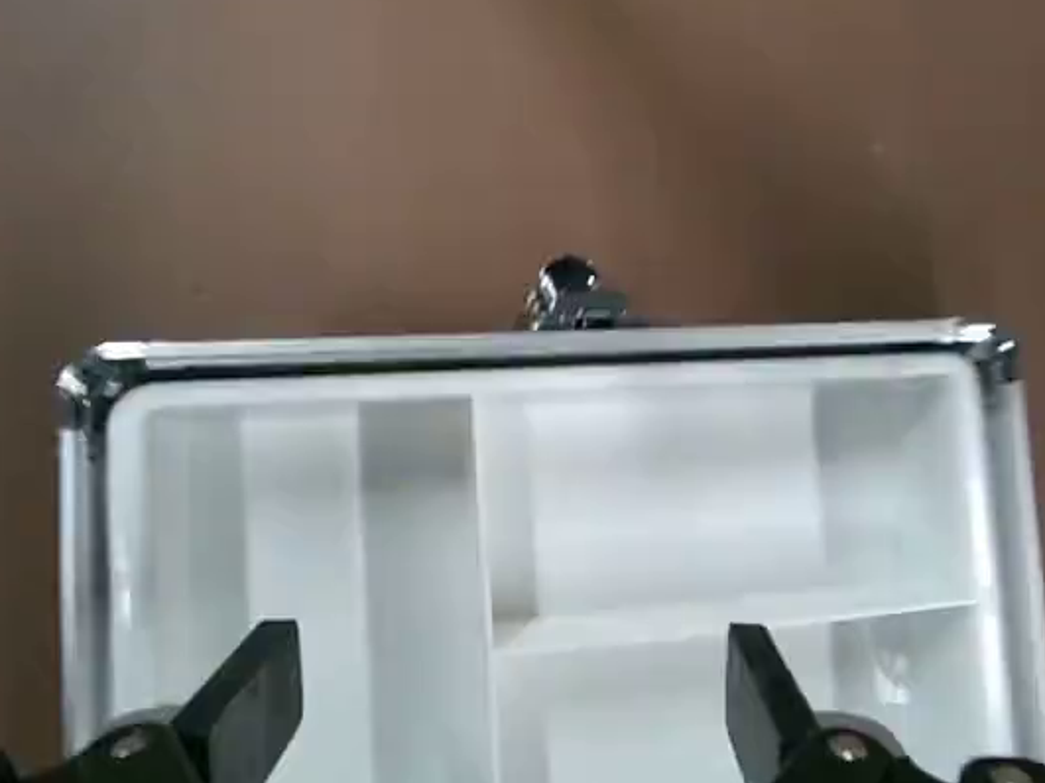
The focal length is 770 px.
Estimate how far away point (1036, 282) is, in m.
0.36
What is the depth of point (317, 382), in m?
0.19
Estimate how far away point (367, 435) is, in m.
0.23
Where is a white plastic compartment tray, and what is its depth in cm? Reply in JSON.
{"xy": [512, 555], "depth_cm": 23.9}
